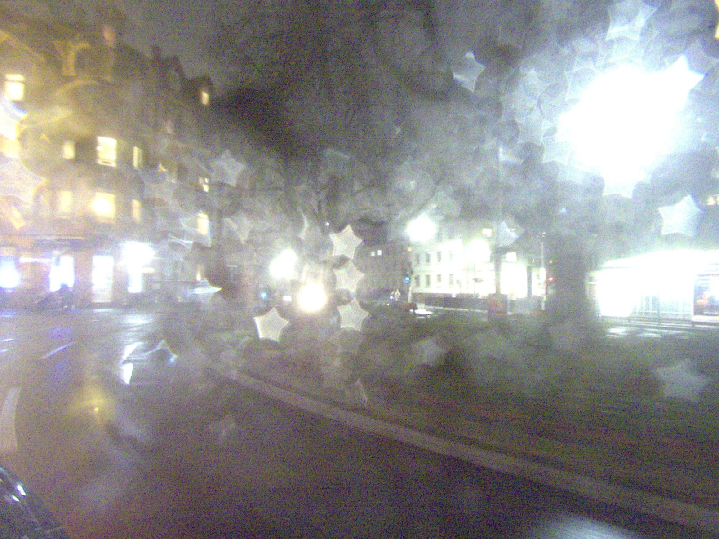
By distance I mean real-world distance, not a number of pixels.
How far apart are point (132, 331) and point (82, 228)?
17631mm

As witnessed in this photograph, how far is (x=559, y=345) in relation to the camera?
23.3 ft

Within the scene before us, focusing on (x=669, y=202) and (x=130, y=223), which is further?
(x=669, y=202)

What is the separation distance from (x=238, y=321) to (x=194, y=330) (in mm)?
2324

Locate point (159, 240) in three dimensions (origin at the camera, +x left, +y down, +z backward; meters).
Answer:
(14.79, -2.12, -33.65)

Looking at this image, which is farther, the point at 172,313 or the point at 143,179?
the point at 143,179

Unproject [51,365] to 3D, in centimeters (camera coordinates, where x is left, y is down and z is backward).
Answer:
(562, 171, -838)

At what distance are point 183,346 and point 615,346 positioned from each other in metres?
9.81

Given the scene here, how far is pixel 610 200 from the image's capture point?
53764mm

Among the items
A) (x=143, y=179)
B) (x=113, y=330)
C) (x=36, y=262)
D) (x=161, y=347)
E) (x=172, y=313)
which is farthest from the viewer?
(x=143, y=179)

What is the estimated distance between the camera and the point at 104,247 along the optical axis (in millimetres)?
29342

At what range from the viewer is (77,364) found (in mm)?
8606

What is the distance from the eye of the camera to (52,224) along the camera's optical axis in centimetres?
2870

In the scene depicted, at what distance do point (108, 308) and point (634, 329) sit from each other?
29.6m

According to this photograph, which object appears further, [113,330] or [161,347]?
[113,330]

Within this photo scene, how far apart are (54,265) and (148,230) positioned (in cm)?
832

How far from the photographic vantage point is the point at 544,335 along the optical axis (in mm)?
7648

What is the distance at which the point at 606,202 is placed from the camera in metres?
54.0

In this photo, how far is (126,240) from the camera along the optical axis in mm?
30417

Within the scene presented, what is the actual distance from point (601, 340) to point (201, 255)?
35.3 m

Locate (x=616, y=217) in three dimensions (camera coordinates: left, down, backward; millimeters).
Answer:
(-31253, -6139, -53412)

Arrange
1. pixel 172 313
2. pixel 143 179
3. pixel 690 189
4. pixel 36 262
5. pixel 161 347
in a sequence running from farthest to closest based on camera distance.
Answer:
pixel 690 189, pixel 143 179, pixel 36 262, pixel 172 313, pixel 161 347

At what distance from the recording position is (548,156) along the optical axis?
6.46m
